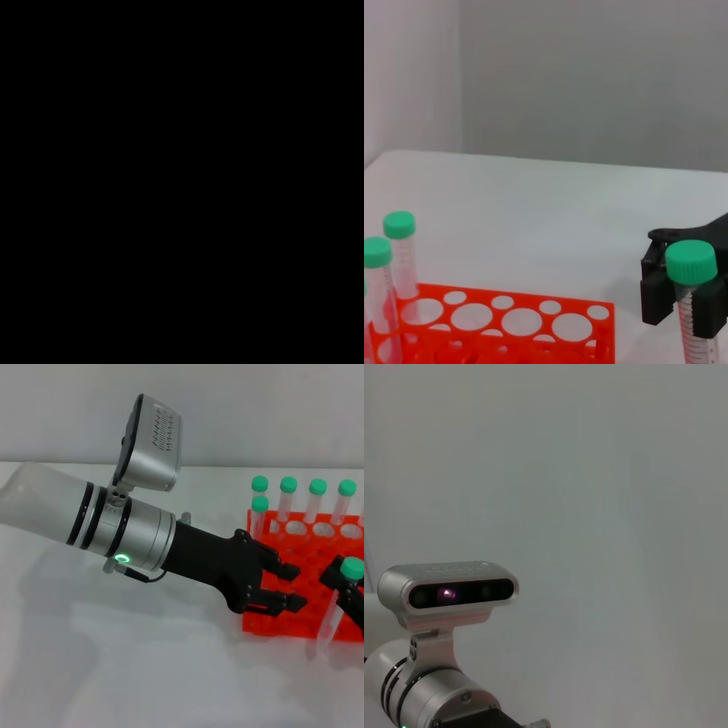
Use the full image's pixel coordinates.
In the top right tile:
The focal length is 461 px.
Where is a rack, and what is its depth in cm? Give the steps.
Position in the image: (494, 322)
Opposite edges: (400, 323), (614, 323)
Apparent size = 614 − 400 = 214 px
Actual size ≈ 15.0 cm
Distance from the camera = focal length × actual size / apparent size = 461 × 15.0 / 214 = 32.3 cm
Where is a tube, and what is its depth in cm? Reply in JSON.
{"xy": [693, 266], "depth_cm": 23.7}
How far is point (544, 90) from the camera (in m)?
1.130
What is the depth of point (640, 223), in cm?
63.0
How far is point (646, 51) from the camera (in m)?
1.083
